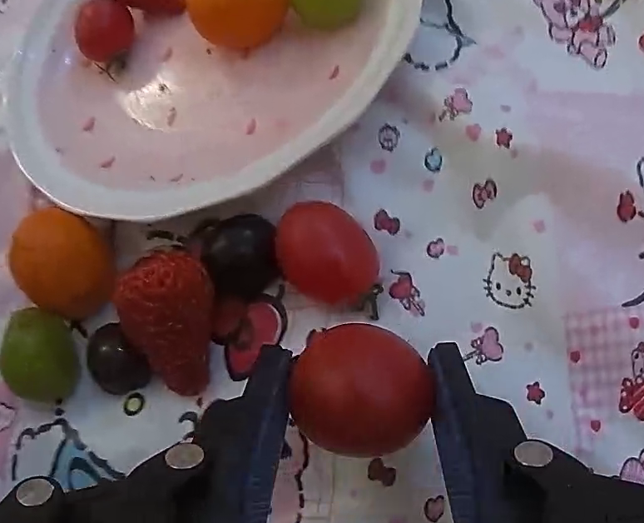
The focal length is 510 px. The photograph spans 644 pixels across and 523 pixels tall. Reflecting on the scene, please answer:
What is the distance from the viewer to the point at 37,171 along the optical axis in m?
0.187

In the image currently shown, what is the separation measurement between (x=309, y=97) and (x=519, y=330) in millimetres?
116

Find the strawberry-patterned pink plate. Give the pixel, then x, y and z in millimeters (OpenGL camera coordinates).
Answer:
(64, 167), at (-108, 37, -192)

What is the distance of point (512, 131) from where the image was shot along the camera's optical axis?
6.10 inches

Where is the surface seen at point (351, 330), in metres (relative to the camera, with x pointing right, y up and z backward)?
(0.007, -0.016, -0.119)

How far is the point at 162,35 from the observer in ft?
0.733

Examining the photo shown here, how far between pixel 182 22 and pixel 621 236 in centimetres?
21.0

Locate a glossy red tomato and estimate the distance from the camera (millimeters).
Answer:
(361, 388), 108 millimeters

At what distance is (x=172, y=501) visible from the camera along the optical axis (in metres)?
0.068

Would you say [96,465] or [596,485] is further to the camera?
[96,465]

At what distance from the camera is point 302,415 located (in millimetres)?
112

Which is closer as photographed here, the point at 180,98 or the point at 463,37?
the point at 463,37

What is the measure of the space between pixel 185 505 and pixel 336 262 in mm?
93

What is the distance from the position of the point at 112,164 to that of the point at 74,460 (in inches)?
4.68

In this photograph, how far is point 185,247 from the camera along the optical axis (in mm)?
176

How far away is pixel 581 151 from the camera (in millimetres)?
146

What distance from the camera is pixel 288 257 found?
0.515ft

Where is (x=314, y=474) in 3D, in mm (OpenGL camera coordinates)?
(-3, -63, -143)

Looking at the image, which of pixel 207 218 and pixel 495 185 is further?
pixel 207 218
